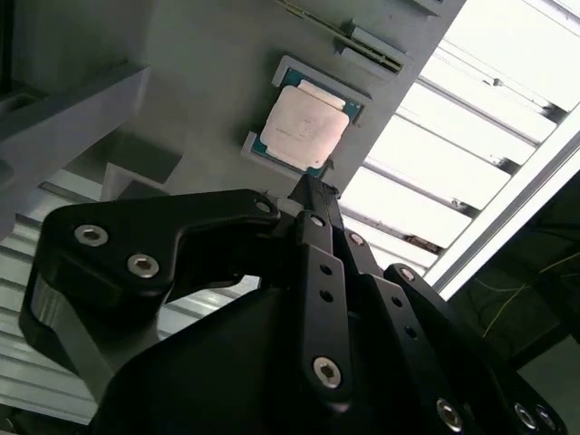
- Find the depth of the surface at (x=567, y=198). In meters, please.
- About 1.103 meters.
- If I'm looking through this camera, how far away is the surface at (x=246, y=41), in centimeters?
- About 19.9 centimeters.
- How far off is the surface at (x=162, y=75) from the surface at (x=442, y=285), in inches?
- About 10.4 inches.
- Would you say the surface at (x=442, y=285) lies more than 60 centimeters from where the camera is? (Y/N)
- N.
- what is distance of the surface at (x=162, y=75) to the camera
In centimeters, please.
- About 21.0 centimeters.
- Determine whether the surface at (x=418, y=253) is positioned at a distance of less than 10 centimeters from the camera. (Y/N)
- N.
